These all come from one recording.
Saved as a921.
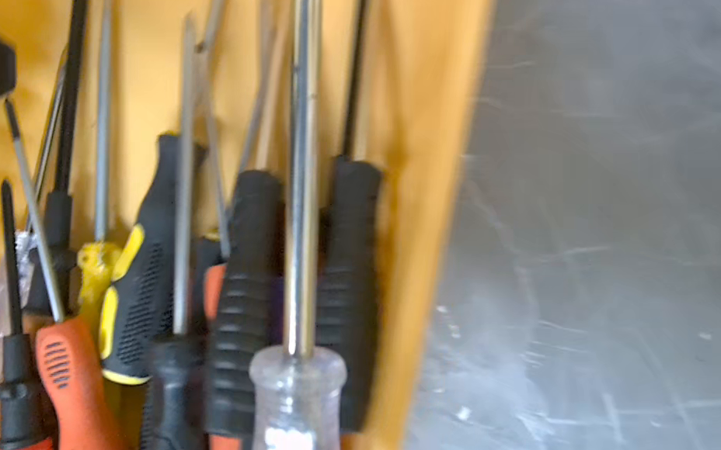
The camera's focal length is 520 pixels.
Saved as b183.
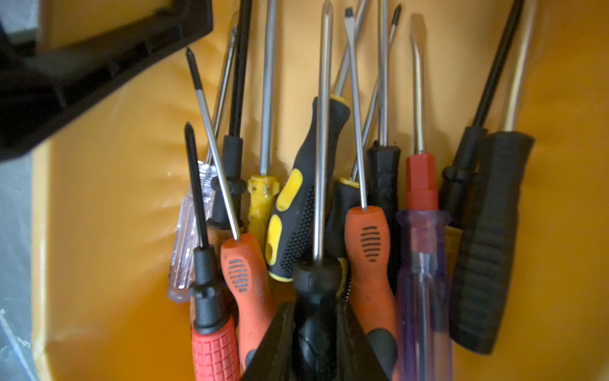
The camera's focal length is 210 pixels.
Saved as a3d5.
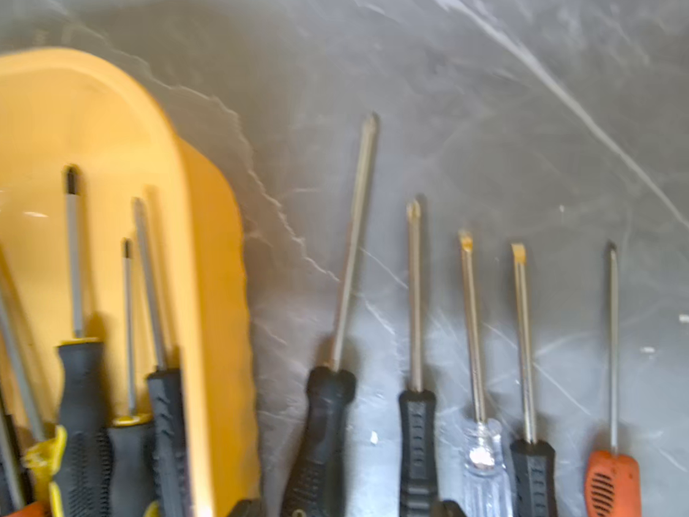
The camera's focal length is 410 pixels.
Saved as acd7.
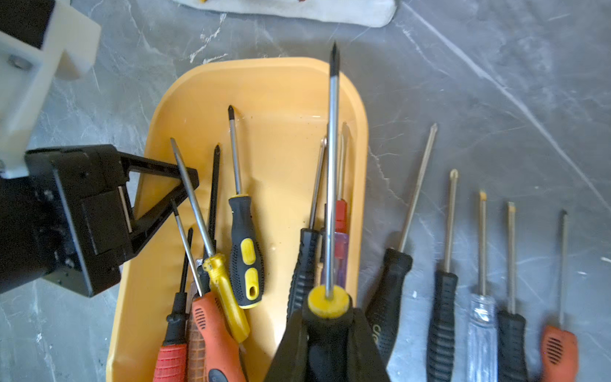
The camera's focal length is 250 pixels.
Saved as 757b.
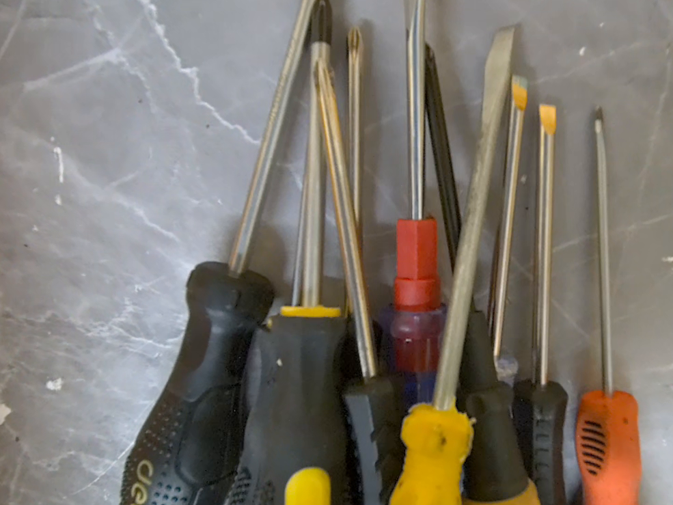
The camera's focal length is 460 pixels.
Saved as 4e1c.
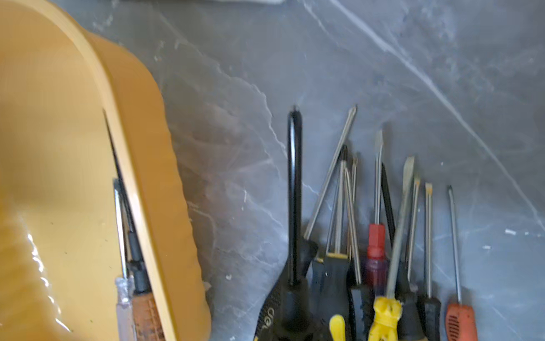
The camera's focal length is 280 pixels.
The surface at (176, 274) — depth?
171 mm
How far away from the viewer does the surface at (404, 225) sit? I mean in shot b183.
89 mm
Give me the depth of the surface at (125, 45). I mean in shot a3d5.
197 mm
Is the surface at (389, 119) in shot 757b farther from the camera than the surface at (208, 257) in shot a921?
No
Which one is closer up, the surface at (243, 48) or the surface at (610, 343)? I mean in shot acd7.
The surface at (610, 343)
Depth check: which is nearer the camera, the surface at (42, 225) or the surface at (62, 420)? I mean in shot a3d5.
The surface at (62, 420)
